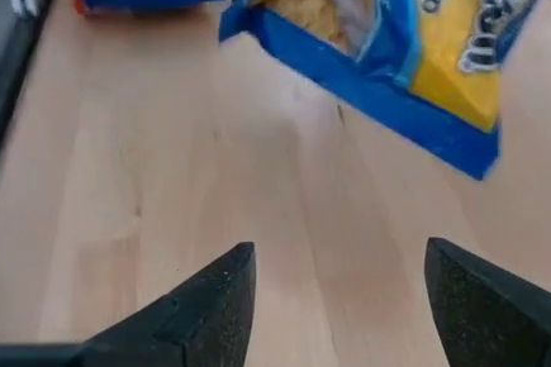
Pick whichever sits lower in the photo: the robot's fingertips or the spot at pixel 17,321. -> the spot at pixel 17,321
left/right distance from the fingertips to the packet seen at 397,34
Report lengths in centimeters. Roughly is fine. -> 2 right
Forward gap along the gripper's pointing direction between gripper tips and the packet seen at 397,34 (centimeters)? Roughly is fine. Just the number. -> 6
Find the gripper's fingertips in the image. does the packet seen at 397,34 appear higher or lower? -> higher
